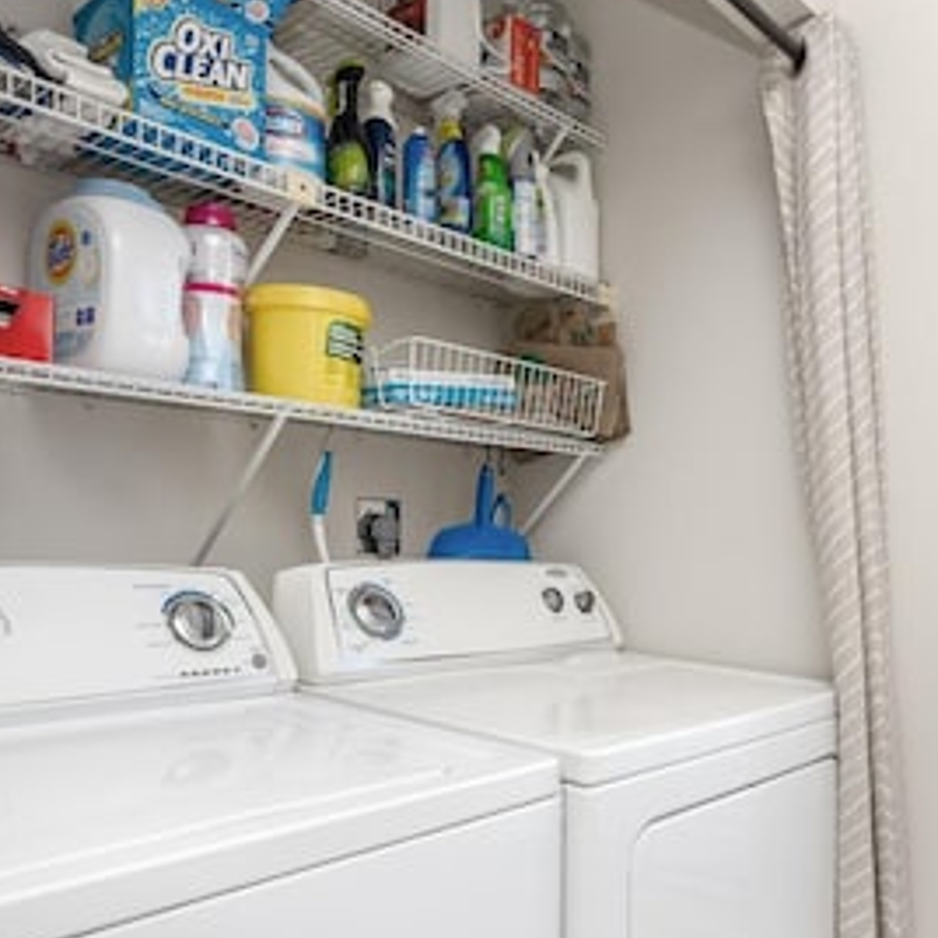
- How far is the surface at (621, 596) away from the white plastic jug located at (113, 281)?
- 2.7 feet
- Find the distance between the wire basket located at (481, 386) and the camera.
- 4.9 feet
- How far from the camera would you say the white plastic jug located at (113, 281) is?
- 3.8 feet
- Which one is closer to the lens, the surface at (621, 596) or the surface at (435, 873), in this image?
- The surface at (435, 873)
